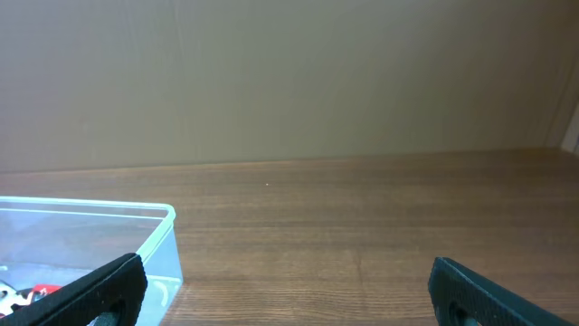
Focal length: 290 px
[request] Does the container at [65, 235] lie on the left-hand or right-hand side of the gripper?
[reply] Left
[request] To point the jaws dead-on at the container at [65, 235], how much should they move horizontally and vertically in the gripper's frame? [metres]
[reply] 0.278 m to the left, 0.164 m down
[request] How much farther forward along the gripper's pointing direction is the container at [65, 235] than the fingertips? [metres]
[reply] Approximately 0.218 m
